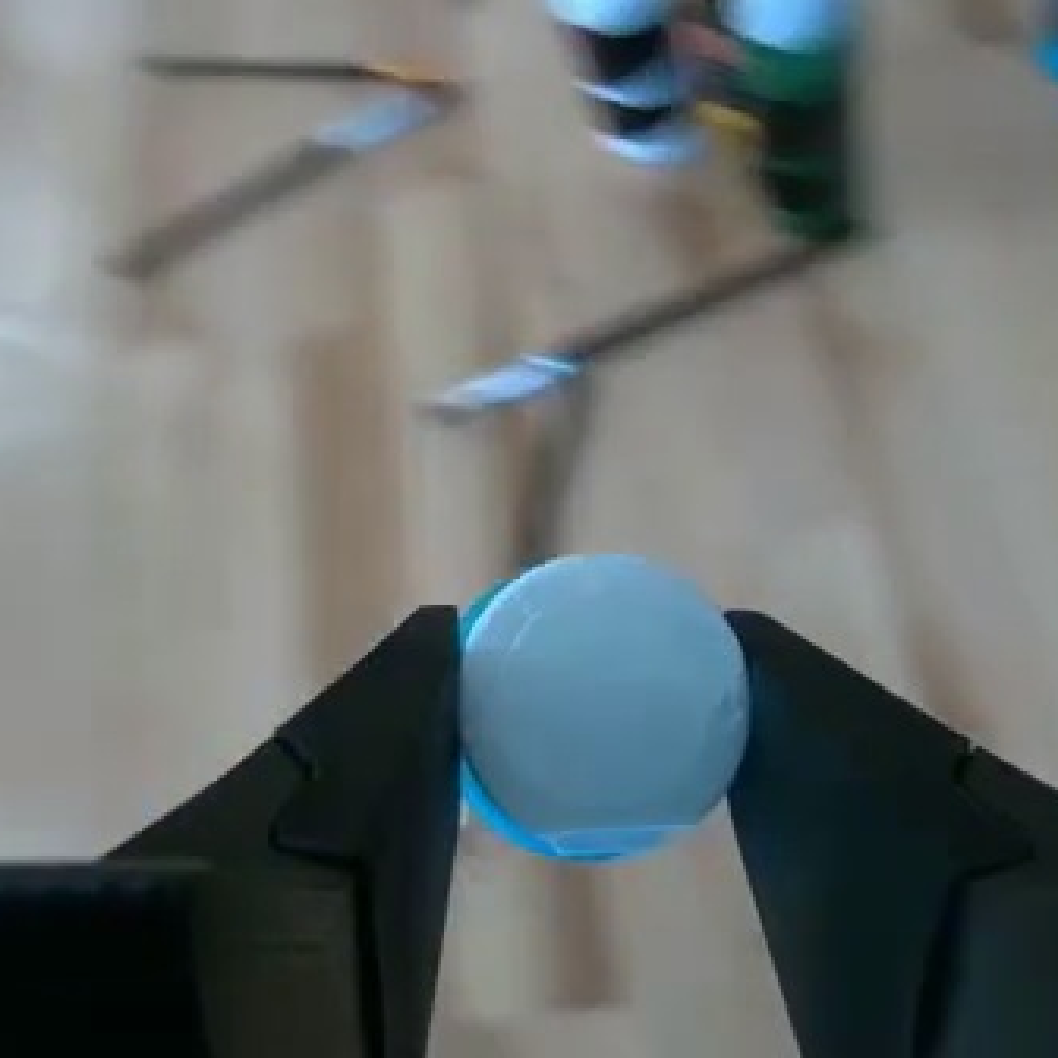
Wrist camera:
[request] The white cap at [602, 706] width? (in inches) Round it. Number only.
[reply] 1
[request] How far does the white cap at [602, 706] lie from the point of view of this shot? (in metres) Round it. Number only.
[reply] 0.09
